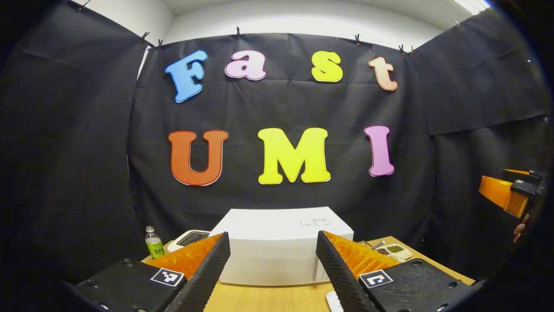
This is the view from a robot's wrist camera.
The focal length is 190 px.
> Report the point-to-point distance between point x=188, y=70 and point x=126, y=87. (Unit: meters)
0.384 metres
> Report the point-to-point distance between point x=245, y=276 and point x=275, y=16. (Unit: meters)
1.653 metres
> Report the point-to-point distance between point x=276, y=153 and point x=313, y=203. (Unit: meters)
0.319 metres
